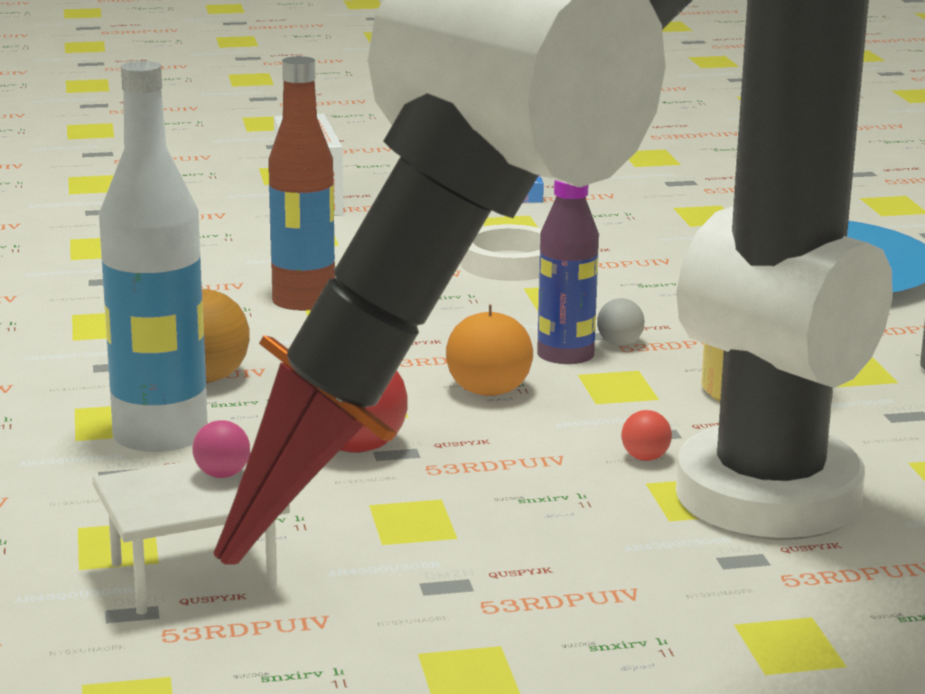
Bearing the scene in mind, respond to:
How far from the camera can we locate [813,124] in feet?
4.343

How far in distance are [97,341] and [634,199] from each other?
2.192 feet

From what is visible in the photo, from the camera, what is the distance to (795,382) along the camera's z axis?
139.6 centimetres

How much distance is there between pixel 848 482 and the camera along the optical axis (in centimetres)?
142.5

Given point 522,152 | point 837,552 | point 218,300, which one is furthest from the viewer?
point 218,300

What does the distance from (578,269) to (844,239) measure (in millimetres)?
352

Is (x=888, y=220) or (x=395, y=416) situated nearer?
(x=395, y=416)

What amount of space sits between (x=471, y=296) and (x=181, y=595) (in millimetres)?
608

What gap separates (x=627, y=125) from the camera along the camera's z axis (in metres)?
1.013

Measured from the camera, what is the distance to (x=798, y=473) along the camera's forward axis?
142.8cm

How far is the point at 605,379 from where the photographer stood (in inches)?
66.26

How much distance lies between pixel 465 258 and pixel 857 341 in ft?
1.988

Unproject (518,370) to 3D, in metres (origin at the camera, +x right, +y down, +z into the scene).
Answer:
(0.046, 0.019, 1.621)

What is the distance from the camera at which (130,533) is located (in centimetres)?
127.8

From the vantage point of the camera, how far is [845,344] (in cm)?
138.3

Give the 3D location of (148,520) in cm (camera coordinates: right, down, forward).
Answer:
(-20.7, 11.4, 129.2)

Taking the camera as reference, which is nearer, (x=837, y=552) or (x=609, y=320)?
(x=837, y=552)
